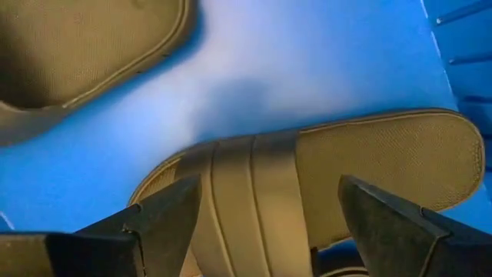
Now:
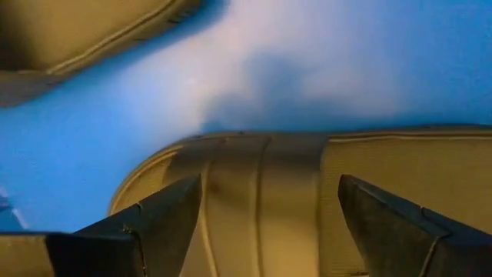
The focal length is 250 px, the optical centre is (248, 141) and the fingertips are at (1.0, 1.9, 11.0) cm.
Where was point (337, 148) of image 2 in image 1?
[306, 138]
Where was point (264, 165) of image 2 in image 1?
[254, 158]
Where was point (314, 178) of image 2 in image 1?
[293, 163]
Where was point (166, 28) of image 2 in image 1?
[159, 61]
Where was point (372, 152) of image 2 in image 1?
[334, 137]
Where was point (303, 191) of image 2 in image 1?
[286, 173]
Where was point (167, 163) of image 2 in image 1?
[174, 168]
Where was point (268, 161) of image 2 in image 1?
[256, 153]
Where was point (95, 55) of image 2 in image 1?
[104, 87]
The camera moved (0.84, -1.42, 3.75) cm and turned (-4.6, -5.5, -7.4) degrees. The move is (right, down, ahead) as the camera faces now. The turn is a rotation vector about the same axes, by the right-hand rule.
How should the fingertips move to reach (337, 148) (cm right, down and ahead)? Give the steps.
Same point in image 1: (306, 138)
Lens distortion: small
Without the rotation = (306, 138) rotated by (4.6, 5.5, 7.4) degrees = (333, 127)
Parallax in y = 127 - 148 = -21 px
Pixels from centre = 127 - 141 = -14 px
Depth = (focal length · move down - pixels from centre · move ahead) / parallax = (250 · (-1.42) - (-14) · 3.75) / (-21) = (-355 - (-52.5)) / (-21) = -302.5 / (-21) = 14.4 cm
Right of the camera = (x - centre x) · depth / focal length = (337 - 248) · 14.4 / 250 = 5.1 cm
Down from the camera = (y - centre y) · depth / focal length = (148 - 141) · 14.4 / 250 = 0.4 cm
From the fingertips = (right, down, depth) - fingertips = (5.1, 0.4, 14.4) - (1.0, 1.9, 11.0) = (4.1, -1.5, 3.4) cm
Between the fingers? no
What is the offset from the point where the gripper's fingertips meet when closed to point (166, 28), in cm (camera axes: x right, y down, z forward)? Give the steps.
Same point in image 1: (159, 61)
Lens distortion: small
Without the rotation = (159, 61) rotated by (4.6, 5.5, 7.4) degrees = (195, 31)
Parallax in x = 195 - 166 = 29 px
Pixels from centre = 195 - 248 = -53 px
Depth = (focal length · move right - pixels from centre · move ahead) / parallax = (250 · 0.84 - (-53) · 3.75) / 29 = (210 - (-198.75)) / 29 = 408.75 / 29 = 14.1 cm
Right of the camera = (x - centre x) · depth / focal length = (166 - 248) · 14.1 / 250 = -4.6 cm
Down from the camera = (y - centre y) · depth / focal length = (28 - 141) · 14.1 / 250 = -6.4 cm
From the fingertips = (right, down, depth) - fingertips = (-4.6, -6.4, 14.1) - (1.0, 1.9, 11.0) = (-5.6, -8.3, 3.1) cm
Between the fingers? no
